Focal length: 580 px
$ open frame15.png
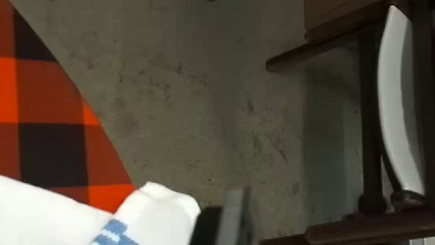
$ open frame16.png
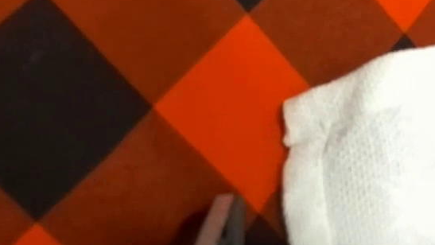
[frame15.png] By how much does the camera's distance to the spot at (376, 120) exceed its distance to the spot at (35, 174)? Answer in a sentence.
Taking the spot at (35, 174) as the reference, the spot at (376, 120) is farther away by 86 centimeters.
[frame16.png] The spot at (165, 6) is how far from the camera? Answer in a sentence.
Along the camera's viewing axis, the spot at (165, 6) is 16 centimeters out.
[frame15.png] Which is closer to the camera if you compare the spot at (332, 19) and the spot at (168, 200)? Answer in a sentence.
Between the spot at (332, 19) and the spot at (168, 200), the one more in the foreground is the spot at (168, 200).
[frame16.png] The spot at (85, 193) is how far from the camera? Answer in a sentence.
The spot at (85, 193) lies at roughly 15 centimeters from the camera.
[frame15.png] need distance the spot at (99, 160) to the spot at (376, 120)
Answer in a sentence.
The distance of the spot at (99, 160) from the spot at (376, 120) is about 93 centimeters.
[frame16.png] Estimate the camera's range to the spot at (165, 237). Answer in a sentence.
The spot at (165, 237) is at a depth of 15 centimeters.
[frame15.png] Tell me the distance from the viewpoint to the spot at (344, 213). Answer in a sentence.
Relative to the camera, the spot at (344, 213) sits at a depth of 161 centimeters.
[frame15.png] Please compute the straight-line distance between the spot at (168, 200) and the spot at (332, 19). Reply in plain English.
Straight-line distance, the spot at (168, 200) to the spot at (332, 19): 136 centimeters.
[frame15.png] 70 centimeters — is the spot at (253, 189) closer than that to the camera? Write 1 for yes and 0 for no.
0
